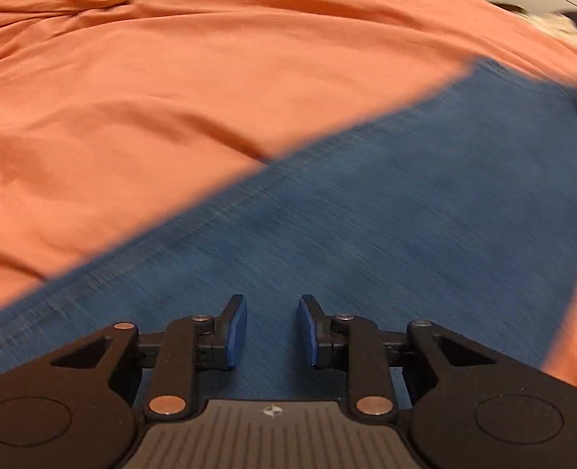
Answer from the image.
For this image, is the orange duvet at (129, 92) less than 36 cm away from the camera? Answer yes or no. Yes
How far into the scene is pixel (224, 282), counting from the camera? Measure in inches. 6.1 in.
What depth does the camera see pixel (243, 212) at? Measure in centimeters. Approximately 18.4 cm.
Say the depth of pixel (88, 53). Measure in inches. Its depth is about 13.8 in.
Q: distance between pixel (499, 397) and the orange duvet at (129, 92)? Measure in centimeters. Approximately 33.7 cm.
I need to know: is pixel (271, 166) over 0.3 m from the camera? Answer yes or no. No
